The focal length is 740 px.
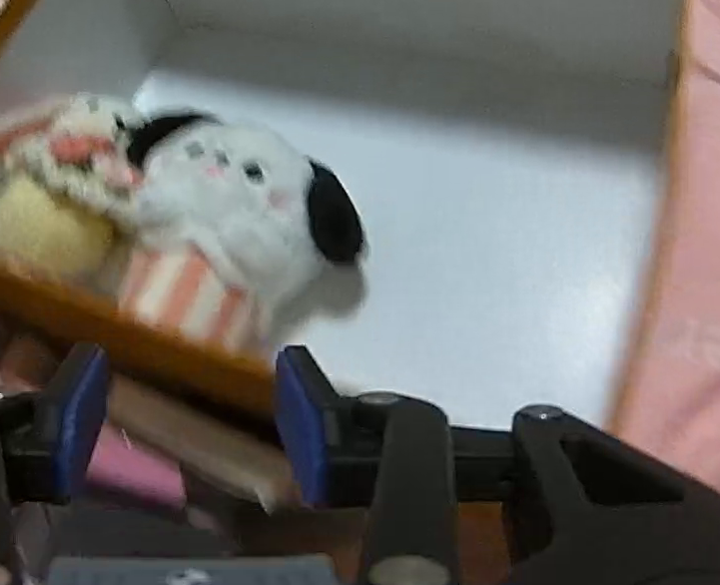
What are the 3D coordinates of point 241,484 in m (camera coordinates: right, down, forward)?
(-0.037, 0.065, 0.243)

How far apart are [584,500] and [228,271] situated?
0.745 feet

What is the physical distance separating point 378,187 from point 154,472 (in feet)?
0.556

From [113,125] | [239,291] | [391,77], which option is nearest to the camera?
[239,291]

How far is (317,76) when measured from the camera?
385mm

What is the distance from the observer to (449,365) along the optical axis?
0.304 metres

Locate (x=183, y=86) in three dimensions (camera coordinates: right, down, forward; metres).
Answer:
(-0.099, -0.117, 0.404)

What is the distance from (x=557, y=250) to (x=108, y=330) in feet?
0.619

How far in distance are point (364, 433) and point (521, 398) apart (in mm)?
200

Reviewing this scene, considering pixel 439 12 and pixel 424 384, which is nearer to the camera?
pixel 424 384

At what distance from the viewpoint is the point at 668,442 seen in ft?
0.868

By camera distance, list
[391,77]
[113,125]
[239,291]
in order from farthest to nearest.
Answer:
[391,77]
[113,125]
[239,291]

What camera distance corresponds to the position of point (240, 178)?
29.6 cm

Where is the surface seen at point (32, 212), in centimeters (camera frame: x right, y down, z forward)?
(-13.3, -3.1, 28.4)

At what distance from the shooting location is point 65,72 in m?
0.350

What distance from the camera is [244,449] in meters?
0.247

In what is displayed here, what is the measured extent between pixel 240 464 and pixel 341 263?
0.104m

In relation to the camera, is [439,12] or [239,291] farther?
[439,12]

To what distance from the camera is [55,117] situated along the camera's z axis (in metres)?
0.329

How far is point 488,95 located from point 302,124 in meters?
0.096

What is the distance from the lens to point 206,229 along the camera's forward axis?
0.948 ft

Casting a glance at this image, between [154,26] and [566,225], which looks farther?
[154,26]

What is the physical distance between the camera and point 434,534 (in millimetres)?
72
